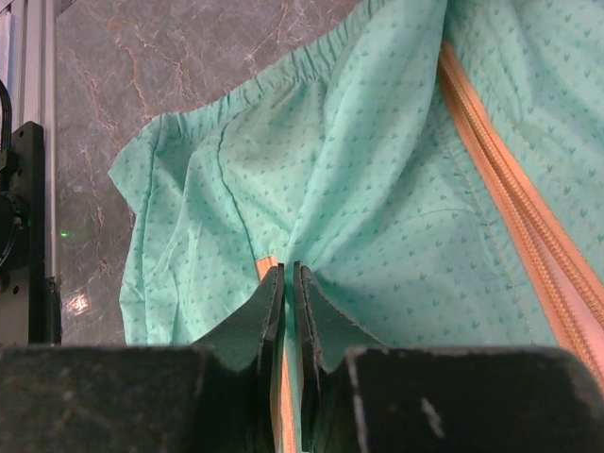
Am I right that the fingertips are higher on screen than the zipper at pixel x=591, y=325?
Yes.
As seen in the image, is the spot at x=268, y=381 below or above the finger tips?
Below.
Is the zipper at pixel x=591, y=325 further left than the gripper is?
No.
